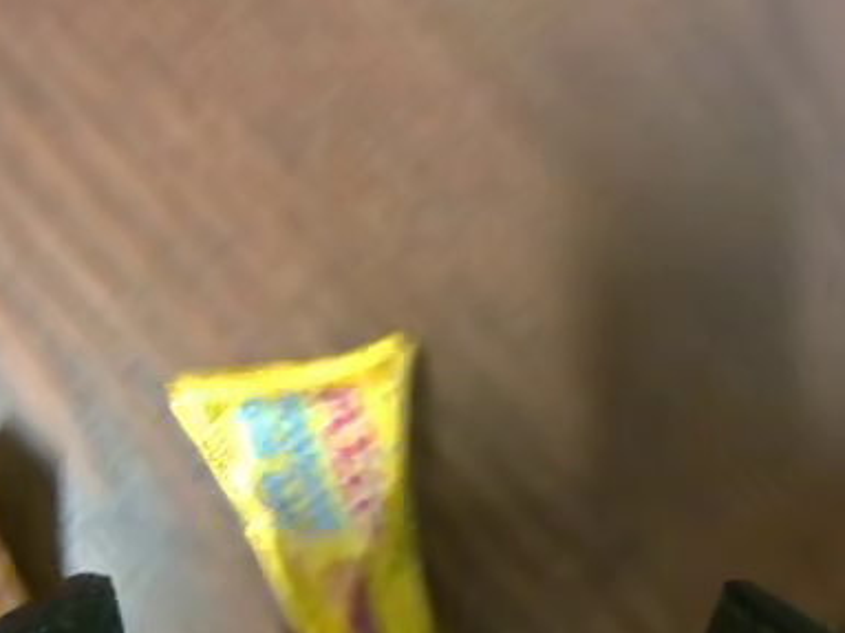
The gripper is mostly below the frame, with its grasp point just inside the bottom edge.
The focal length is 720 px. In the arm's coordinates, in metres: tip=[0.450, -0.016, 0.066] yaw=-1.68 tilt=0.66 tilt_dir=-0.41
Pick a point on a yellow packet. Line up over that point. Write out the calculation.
Yellow packet: pixel (327, 519)
Going straight down, the gripper lands at: (349, 574)
Offset right in the image ≈ -0.005 m
Offset up in the image ≈ 0.010 m
Image right, in the arm's axes = (cos(yaw), sin(yaw)) = (cos(-1.68), sin(-1.68)) = (-0.109, -0.994)
Image up, in the arm's axes = (-sin(yaw), cos(yaw)) = (0.994, -0.109)
Move = offset right * image right + offset up * image up = -0.005 * (-0.109, -0.994) + 0.010 * (0.994, -0.109) = (0.010, 0.004) m
Target = tip + move = (0.450, -0.016) + (0.010, 0.004) = (0.460, -0.012) m
Length of the move = sqrt(0.010^2 + 0.004^2) = 0.011 m
Already lined up (within 0.02 m)? 0.011 < 0.02, so yes
